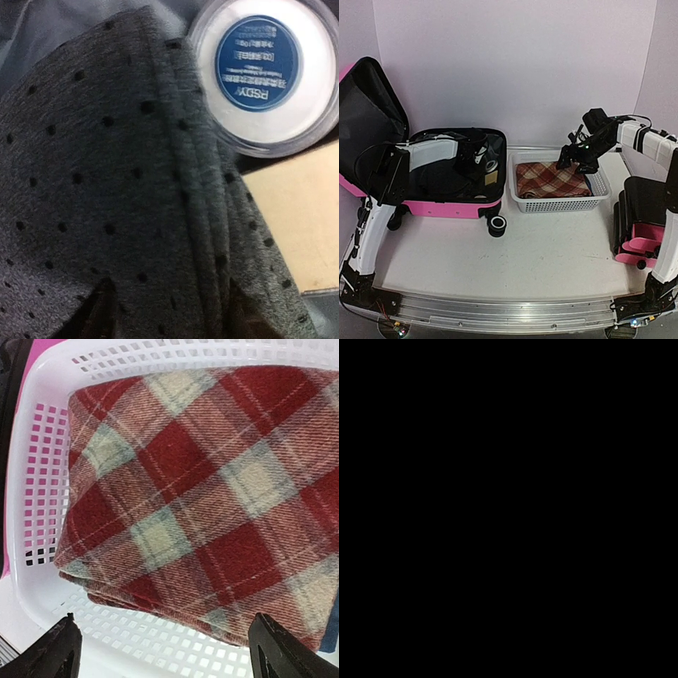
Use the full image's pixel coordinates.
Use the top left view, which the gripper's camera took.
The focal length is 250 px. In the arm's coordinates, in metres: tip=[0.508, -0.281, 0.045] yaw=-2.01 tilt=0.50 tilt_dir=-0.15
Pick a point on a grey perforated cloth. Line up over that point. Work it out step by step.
Grey perforated cloth: pixel (88, 195)
Going straight down, the gripper lands at: (167, 291)
Error right in the picture ≈ -0.027 m
Error up in the picture ≈ 0.040 m
Picture right, in the arm's axes = (cos(yaw), sin(yaw)) = (cos(-2.01), sin(-2.01)) = (-0.425, -0.905)
Picture up, in the arm's axes = (-sin(yaw), cos(yaw)) = (0.905, -0.425)
Move = error right · picture right + error up · picture up = -0.027 · (-0.425, -0.905) + 0.040 · (0.905, -0.425) = (0.048, 0.007) m
Goal = tip + move = (0.508, -0.281) + (0.048, 0.007) = (0.556, -0.274) m
Length of the move = √(0.048² + 0.007²) = 0.049 m
Lined up before moving (within 0.02 m)? 0.049 ≥ 0.02, so no
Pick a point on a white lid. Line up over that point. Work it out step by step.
White lid: pixel (312, 111)
Going straight down, the gripper lands at: (167, 291)
Error right in the picture ≈ 0.051 m
Error up in the picture ≈ 0.068 m
Picture right, in the arm's axes = (cos(yaw), sin(yaw)) = (cos(-2.01), sin(-2.01)) = (-0.425, -0.905)
Picture up, in the arm's axes = (-sin(yaw), cos(yaw)) = (0.905, -0.425)
Move = error right · picture right + error up · picture up = 0.051 · (-0.425, -0.905) + 0.068 · (0.905, -0.425) = (0.040, -0.075) m
Goal = tip + move = (0.508, -0.281) + (0.040, -0.075) = (0.548, -0.356) m
Length of the move = √(0.040² + (-0.075)²) = 0.085 m
Lined up before moving (within 0.02 m)? 0.085 ≥ 0.02, so no
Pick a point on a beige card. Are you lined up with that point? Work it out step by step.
Beige card: pixel (323, 224)
Going straight down, the gripper lands at: (167, 291)
Error right in the picture ≈ 0.062 m
Error up in the picture ≈ 0.027 m
Picture right, in the arm's axes = (cos(yaw), sin(yaw)) = (cos(-2.01), sin(-2.01)) = (-0.425, -0.905)
Picture up, in the arm's axes = (-sin(yaw), cos(yaw)) = (0.905, -0.425)
Move = error right · picture right + error up · picture up = 0.062 · (-0.425, -0.905) + 0.027 · (0.905, -0.425) = (-0.002, -0.068) m
Goal = tip + move = (0.508, -0.281) + (-0.002, -0.068) = (0.506, -0.349) m
Length of the move = √((-0.002)² + (-0.068)²) = 0.068 m
Lined up (within 0.02 m)? 0.068 ≥ 0.02, so no
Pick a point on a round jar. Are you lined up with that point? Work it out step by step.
Round jar: pixel (270, 70)
Going straight down, the gripper lands at: (167, 291)
Error right in the picture ≈ 0.037 m
Error up in the picture ≈ 0.083 m
Picture right, in the arm's axes = (cos(yaw), sin(yaw)) = (cos(-2.01), sin(-2.01)) = (-0.425, -0.905)
Picture up, in the arm's axes = (-sin(yaw), cos(yaw)) = (0.905, -0.425)
Move = error right · picture right + error up · picture up = 0.037 · (-0.425, -0.905) + 0.083 · (0.905, -0.425) = (0.059, -0.069) m
Goal = tip + move = (0.508, -0.281) + (0.059, -0.069) = (0.567, -0.350) m
Length of the move = √(0.059² + (-0.069)²) = 0.091 m
Lined up (within 0.02 m)? 0.091 ≥ 0.02, so no
